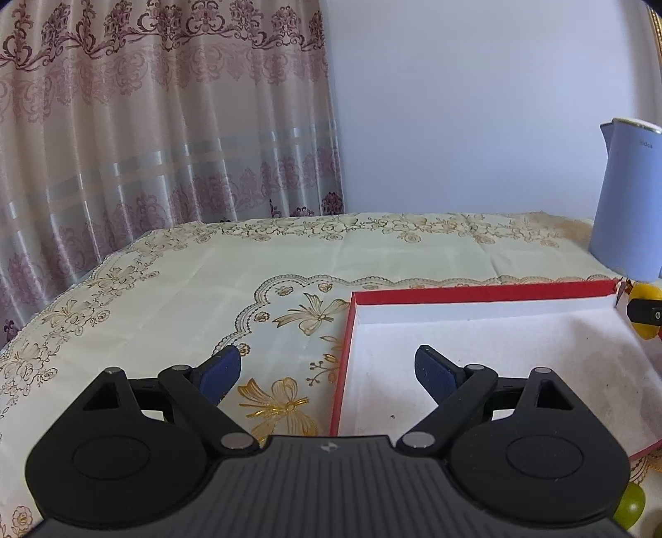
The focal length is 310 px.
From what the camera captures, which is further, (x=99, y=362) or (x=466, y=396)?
(x=99, y=362)

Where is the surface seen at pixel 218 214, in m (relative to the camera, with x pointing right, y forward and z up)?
(-0.348, 0.922, 0.190)

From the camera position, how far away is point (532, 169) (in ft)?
2.901

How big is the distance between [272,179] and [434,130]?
629 mm

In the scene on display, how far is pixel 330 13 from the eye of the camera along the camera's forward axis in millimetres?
919

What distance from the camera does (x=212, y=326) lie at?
30.8 centimetres

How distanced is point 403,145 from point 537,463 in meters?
1.198

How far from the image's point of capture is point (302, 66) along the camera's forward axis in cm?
100.5

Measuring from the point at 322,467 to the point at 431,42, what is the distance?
121.9cm

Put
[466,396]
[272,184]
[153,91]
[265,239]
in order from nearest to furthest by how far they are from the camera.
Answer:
[466,396] → [265,239] → [153,91] → [272,184]

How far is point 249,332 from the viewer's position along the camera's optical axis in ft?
0.969

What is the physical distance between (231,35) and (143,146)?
17.32 inches

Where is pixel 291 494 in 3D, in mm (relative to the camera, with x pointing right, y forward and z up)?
(-7, 45, -39)

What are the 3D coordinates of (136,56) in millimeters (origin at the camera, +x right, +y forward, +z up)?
(-497, 531, 564)

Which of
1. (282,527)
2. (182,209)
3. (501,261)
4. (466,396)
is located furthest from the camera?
(182,209)

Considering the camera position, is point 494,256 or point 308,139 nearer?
point 494,256

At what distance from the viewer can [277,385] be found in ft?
0.762

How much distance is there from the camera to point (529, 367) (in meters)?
0.208

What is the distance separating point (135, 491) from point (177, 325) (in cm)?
30.4

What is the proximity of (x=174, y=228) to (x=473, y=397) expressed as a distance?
0.683 meters

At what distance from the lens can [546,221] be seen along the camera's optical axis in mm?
484

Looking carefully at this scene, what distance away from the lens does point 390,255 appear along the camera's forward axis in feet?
1.344

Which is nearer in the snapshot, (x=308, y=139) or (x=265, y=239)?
(x=265, y=239)
